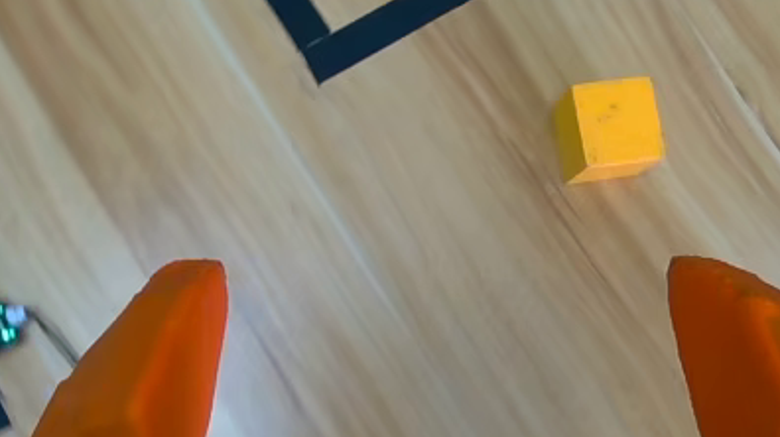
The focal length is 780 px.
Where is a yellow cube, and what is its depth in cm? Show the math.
Pixel: (607, 119)
Edges: (559, 135), (660, 123)
Size in the image = √((660 - 559)² + (135 - 123)²) = 102 px
Real size ≈ 4.8 cm
Depth = focal length · real size / size in the image = 780 · 4.8 / 102 = 36.7 cm
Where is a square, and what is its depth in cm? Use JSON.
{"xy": [331, 50], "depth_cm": 38.8}
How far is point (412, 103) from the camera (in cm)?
38.9
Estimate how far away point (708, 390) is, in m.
0.131
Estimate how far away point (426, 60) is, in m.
0.393
